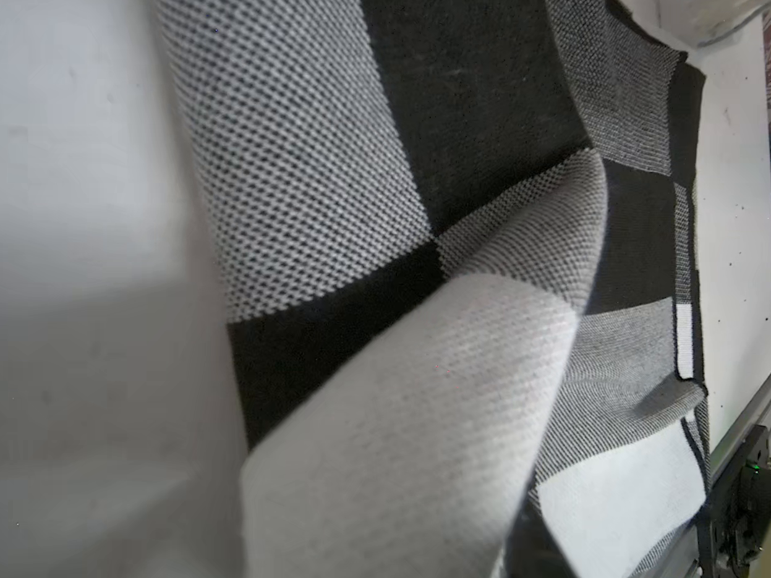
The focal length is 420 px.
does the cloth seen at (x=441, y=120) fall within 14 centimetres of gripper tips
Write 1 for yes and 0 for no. 1
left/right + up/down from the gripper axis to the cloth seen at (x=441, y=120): 0.1 centimetres to the right; 7.0 centimetres up
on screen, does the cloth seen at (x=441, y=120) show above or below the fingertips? above
